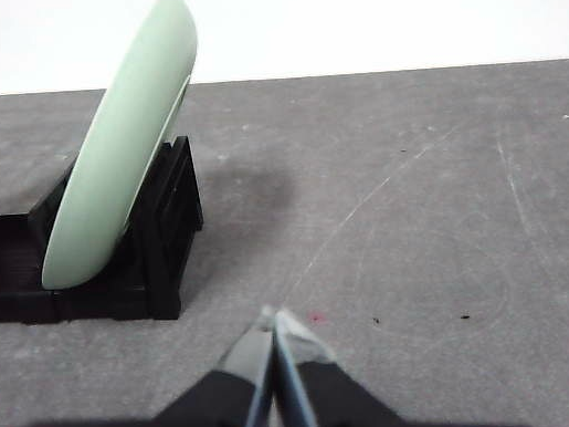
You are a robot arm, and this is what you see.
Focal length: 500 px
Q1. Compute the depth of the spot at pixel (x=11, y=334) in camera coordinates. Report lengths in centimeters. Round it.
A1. Approximately 31 centimeters.

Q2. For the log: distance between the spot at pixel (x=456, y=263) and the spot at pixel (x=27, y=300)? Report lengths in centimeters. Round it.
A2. I'd say 28 centimeters.

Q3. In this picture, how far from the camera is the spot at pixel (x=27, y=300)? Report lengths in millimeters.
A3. About 311 millimeters.

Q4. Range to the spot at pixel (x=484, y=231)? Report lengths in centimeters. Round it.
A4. The depth is 37 centimeters.

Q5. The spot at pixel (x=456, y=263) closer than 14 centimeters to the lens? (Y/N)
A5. N

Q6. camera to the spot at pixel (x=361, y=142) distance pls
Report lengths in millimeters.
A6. I'd say 525 millimeters.

